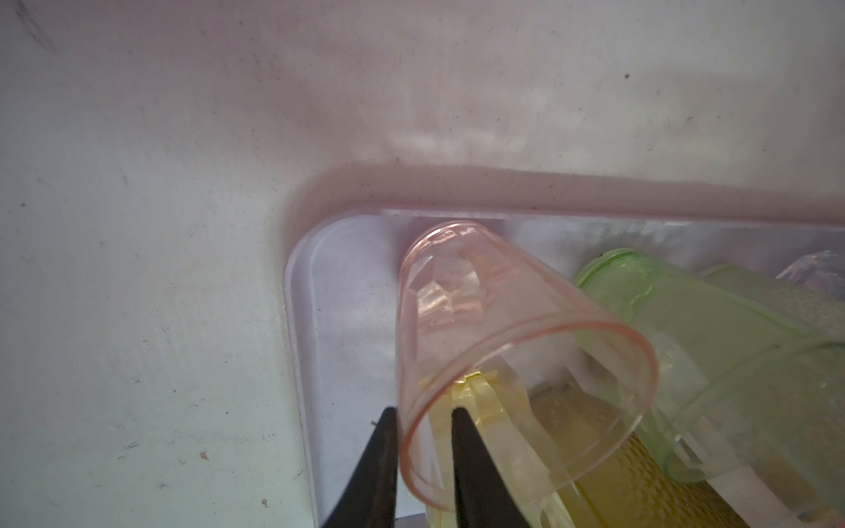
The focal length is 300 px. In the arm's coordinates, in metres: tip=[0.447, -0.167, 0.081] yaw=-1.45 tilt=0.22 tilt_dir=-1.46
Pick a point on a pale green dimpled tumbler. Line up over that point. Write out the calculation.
Pale green dimpled tumbler: at (752, 371)
Where the gripper would land: (396, 308)
Gap right in the image ≈ 0.107 m
Gap up in the image ≈ 0.013 m, ignoring height (the point only appears below the landing spot because of the viewpoint)
Image right, in the arm's axes = (cos(yaw), sin(yaw)) = (cos(-1.45), sin(-1.45)) = (0.121, -0.993)
Image up, in the arm's axes = (-sin(yaw), cos(yaw)) = (0.993, 0.121)
Move = gap right × image right + gap up × image up = 0.107 × (0.121, -0.993) + 0.013 × (0.993, 0.121) = (0.026, -0.105) m
Goal = tip + move = (0.447, -0.167) + (0.026, -0.105) = (0.473, -0.272) m
Length of the move = √(0.026² + (-0.105)²) = 0.108 m
Already lined up (within 0.02 m)? 0.108 ≥ 0.02, so no
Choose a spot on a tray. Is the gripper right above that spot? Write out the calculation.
Tray: at (341, 272)
Where the gripper would land: (396, 308)
Gap right in the image ≈ -0.024 m
Gap up in the image ≈ 0.023 m
Image right, in the arm's axes = (cos(yaw), sin(yaw)) = (cos(-1.45), sin(-1.45)) = (0.121, -0.993)
Image up, in the arm's axes = (-sin(yaw), cos(yaw)) = (0.993, 0.121)
Move = gap right × image right + gap up × image up = -0.024 × (0.121, -0.993) + 0.023 × (0.993, 0.121) = (0.020, 0.027) m
Goal = tip + move = (0.447, -0.167) + (0.020, 0.027) = (0.467, -0.140) m
Length of the move = √(0.020² + 0.027²) = 0.034 m
Lined up (within 0.02 m)? 0.034 ≥ 0.02, so no
